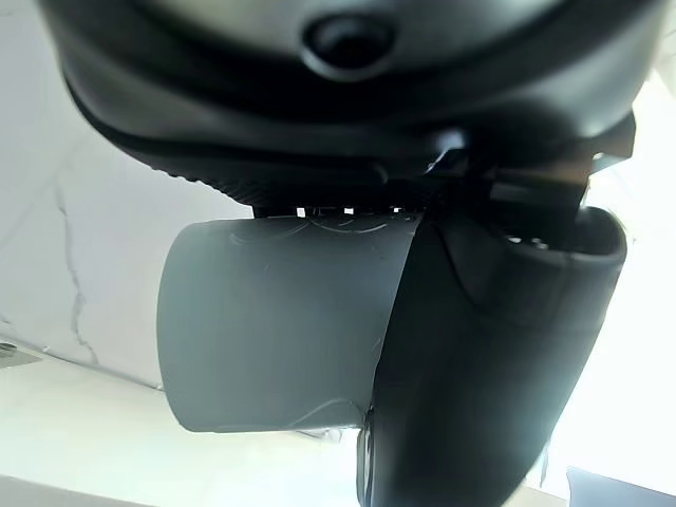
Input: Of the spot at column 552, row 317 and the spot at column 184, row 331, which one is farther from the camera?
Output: The spot at column 184, row 331 lies farther out.
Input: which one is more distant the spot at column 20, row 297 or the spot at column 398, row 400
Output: The spot at column 20, row 297 sits farther back.
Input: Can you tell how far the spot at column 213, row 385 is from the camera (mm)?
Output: Roughly 86 mm from the viewpoint.
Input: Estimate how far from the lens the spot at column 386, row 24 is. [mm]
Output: I'd estimate 44 mm.
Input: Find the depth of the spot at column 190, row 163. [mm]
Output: Roughly 60 mm from the viewpoint.
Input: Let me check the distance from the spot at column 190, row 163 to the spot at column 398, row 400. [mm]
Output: Straight line: 66 mm.
